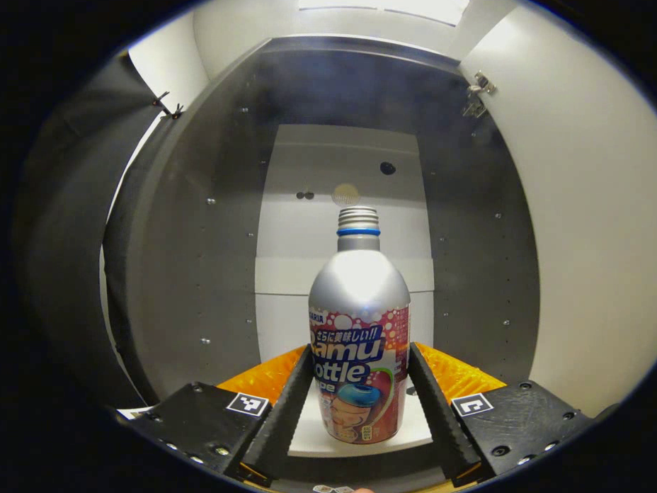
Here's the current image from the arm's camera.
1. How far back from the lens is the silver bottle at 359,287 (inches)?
4.1
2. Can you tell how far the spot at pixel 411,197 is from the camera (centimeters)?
44.1
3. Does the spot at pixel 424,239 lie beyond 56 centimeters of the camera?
no
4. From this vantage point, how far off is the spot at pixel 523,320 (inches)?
6.3
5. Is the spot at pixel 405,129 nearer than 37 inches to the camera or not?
yes
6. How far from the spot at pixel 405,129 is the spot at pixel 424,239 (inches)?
12.2
